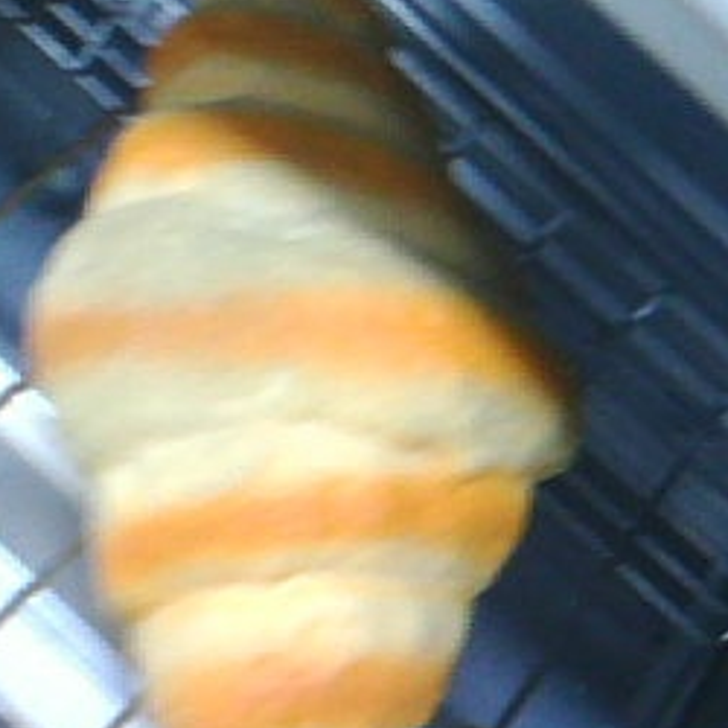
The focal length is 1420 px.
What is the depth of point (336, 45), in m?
0.23
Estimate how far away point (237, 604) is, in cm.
19.4
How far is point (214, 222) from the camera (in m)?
0.20
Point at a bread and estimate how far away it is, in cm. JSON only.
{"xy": [313, 403], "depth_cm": 19.2}
